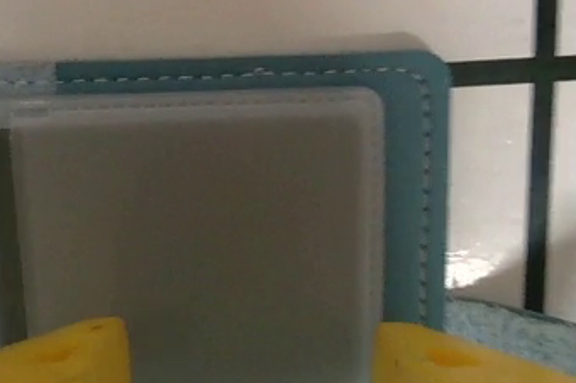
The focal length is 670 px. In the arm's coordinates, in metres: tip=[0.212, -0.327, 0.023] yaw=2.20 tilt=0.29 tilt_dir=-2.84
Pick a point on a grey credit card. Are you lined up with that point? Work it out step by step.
Grey credit card: pixel (193, 226)
Spot straight below the gripper: (243, 314)
Gap right in the image: about -0.007 m
Gap up in the image: about 0.014 m
Image right, in the arm's axes = (cos(yaw), sin(yaw)) = (cos(2.20), sin(2.20)) = (-0.589, 0.808)
Image up, in the arm's axes = (-sin(yaw), cos(yaw)) = (-0.808, -0.589)
Move = gap right * image right + gap up * image up = -0.007 * (-0.589, 0.808) + 0.014 * (-0.808, -0.589) = (-0.007, -0.014) m
New position = tip + move = (0.212, -0.327) + (-0.007, -0.014) = (0.205, -0.341) m
Distance to move = sqrt((-0.007)^2 + (-0.014)^2) = 0.016 m
Lined up (within 0.02 m)? 0.016 < 0.02, so yes
